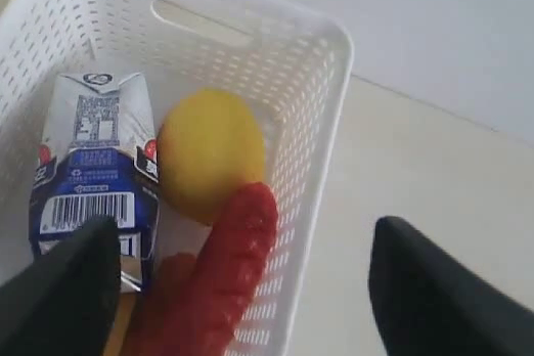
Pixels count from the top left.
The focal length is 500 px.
> Do you need to move left to be aligned with the lemon? (Y/N)
Y
> Can you tell me how I should move the hand, sideways, vertically and forward or back, to get to the sausage?
left: 1.3 cm; down: 6.7 cm; forward: 7.3 cm
> Question for the scene: gripper goes 9 cm ahead in its facing direction — is the lemon still beyond it? (Y/N)
Y
